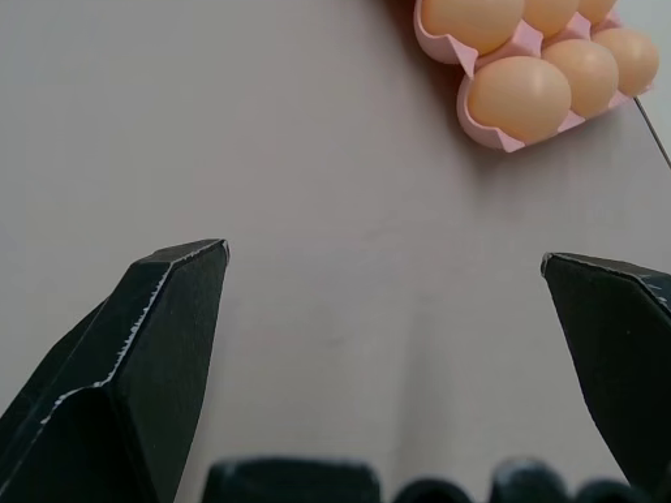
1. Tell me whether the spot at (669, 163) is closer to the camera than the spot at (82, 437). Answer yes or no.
no
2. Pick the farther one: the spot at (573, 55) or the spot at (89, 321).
spot at (573, 55)
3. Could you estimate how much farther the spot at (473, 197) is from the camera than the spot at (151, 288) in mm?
158
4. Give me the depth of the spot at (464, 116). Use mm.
225
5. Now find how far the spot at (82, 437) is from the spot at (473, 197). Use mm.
198
